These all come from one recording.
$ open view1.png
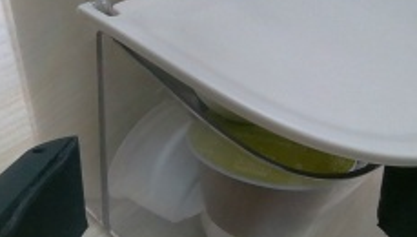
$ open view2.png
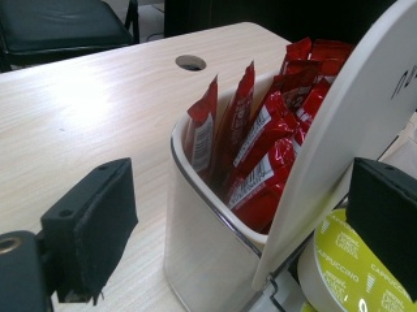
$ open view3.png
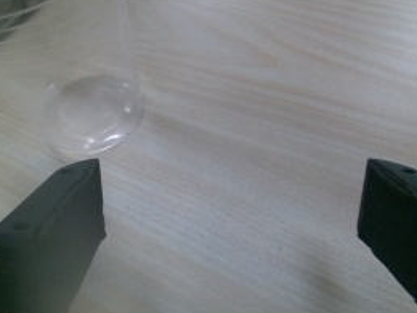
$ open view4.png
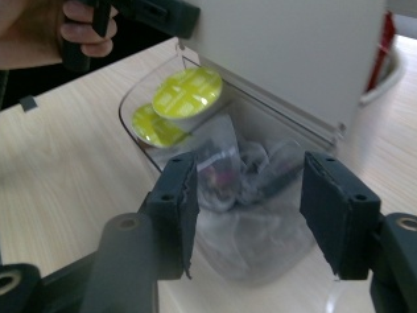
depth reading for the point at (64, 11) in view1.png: 0.11 m
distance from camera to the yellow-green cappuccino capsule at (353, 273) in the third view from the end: 0.12 m
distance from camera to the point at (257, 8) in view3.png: 0.20 m
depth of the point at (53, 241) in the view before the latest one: 0.07 m
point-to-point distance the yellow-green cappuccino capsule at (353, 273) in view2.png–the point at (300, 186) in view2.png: 0.07 m
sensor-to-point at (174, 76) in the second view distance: 0.41 m
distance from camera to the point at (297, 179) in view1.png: 0.11 m
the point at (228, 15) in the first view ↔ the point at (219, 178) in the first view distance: 0.05 m
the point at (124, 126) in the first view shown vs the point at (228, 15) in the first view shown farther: the point at (124, 126) in the first view shown
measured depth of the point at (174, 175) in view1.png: 0.14 m
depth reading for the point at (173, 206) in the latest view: 0.08 m
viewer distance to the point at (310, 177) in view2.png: 0.07 m
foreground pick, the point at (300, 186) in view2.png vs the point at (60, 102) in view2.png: the point at (300, 186) in view2.png
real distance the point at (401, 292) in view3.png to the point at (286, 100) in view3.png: 0.09 m
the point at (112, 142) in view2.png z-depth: 0.30 m
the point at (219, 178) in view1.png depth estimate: 0.12 m
